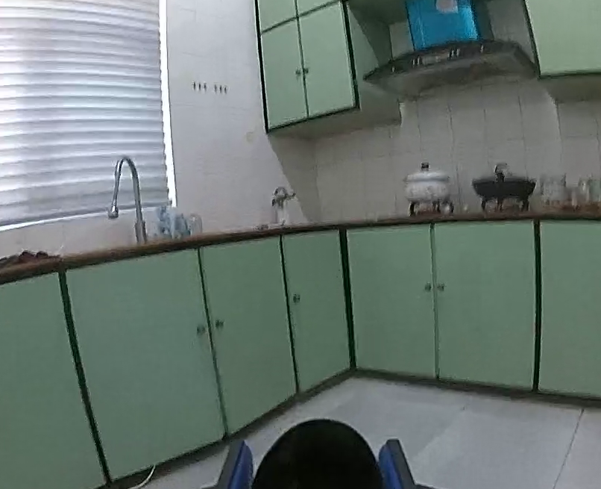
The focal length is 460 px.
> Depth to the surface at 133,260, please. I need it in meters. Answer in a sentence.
It's roughly 1.39 m from the lens.
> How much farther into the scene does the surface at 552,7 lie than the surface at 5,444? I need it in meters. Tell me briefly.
Something like 0.52 m.
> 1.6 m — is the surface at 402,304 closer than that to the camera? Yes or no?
No
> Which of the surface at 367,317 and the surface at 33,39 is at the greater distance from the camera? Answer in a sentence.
The farther one is the surface at 367,317.
